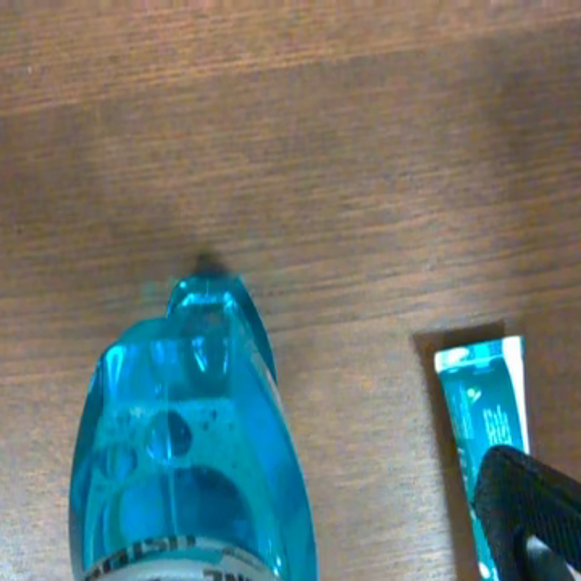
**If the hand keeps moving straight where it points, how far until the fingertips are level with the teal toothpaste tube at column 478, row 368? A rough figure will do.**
Around 10 centimetres to go.

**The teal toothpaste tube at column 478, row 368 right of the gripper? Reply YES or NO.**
YES.

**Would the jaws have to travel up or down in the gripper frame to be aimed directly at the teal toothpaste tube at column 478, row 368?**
Go down.

